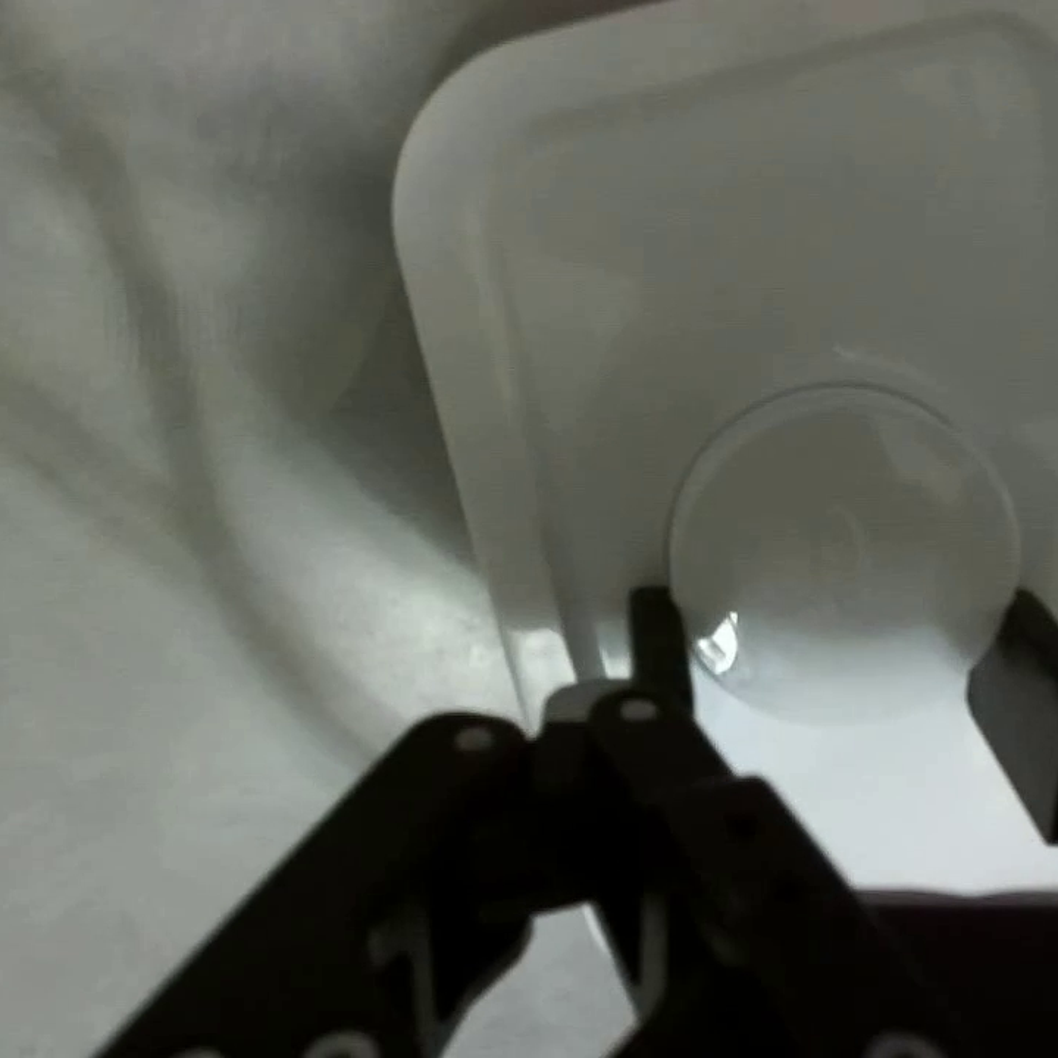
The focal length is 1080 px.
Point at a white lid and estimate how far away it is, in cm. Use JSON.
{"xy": [783, 218], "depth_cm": 15.5}
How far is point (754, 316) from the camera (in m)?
0.16
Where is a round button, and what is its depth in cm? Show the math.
Position in the image: (842, 519)
Edge pixels: (670, 566), (1018, 541)
Span in the image = √((1018 - 670)² + (566 - 541)²) = 349 px
Actual span ≈ 5.0 cm
Depth = focal length × actual span / span in the image = 1080 × 5.0 / 349 = 15.5 cm
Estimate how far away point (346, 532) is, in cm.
19.1
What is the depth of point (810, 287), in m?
0.16
